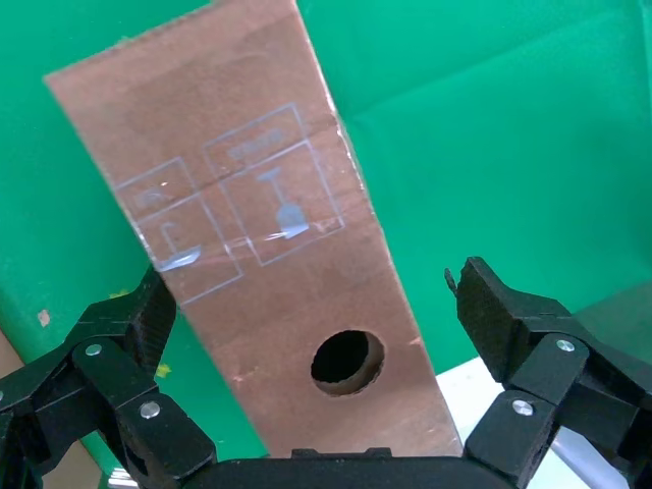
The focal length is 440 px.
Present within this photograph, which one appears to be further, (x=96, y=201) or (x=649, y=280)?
(x=649, y=280)

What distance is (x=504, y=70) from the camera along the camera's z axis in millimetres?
371

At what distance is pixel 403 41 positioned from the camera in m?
0.34

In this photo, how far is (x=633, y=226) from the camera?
1.526 feet

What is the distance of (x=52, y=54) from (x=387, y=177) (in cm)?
26.0

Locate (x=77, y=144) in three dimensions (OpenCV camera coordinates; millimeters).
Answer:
(-175, -71, 299)

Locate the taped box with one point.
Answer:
(262, 233)

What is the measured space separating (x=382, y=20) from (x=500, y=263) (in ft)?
0.80

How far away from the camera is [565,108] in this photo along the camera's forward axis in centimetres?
39.9

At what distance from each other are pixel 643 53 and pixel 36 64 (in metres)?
0.48

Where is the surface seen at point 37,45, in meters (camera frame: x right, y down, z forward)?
(-0.189, -0.131, 0.273)

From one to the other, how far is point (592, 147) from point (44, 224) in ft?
1.53

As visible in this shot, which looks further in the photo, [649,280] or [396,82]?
[649,280]

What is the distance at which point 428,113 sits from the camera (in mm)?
366

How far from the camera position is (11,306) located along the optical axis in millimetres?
319

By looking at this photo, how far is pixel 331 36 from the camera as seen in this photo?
32.5cm

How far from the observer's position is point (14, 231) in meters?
0.30
